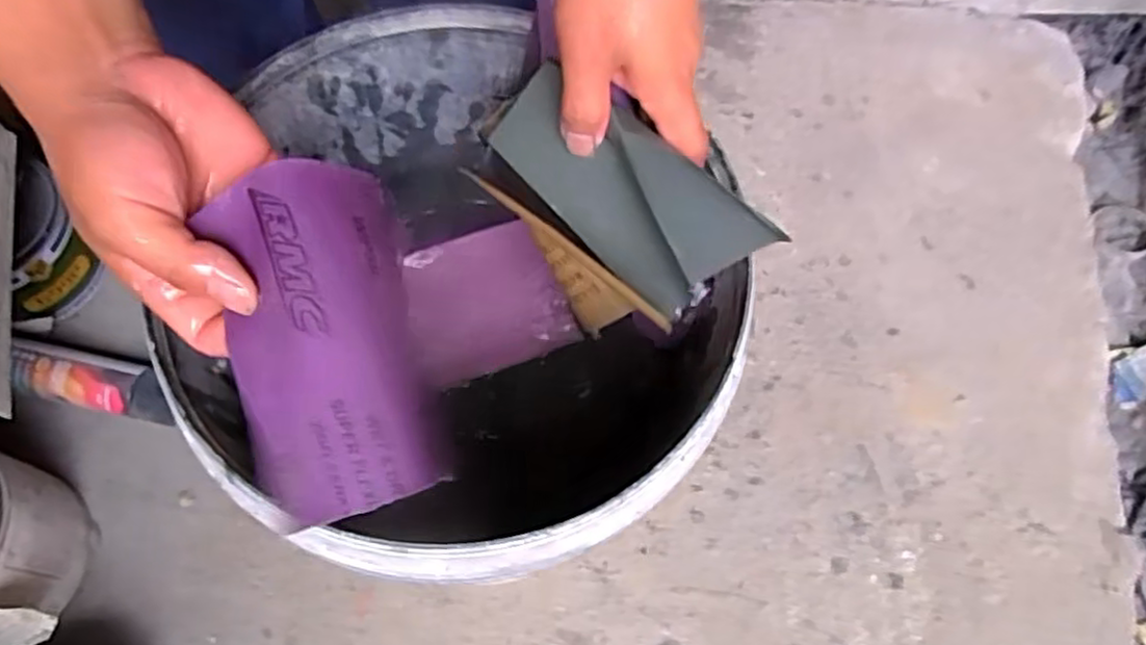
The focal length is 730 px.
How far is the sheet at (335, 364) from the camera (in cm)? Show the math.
Opposite edges: (276, 159), (370, 511)
Physical size ≈ 14.5 cm
Apparent size = sqrt((370 - 276)^2 + (511 - 159)^2) = 364 px
Distance from the camera = focal length * physical size / apparent size = 730 * 14.5 / 364 = 29.1 cm
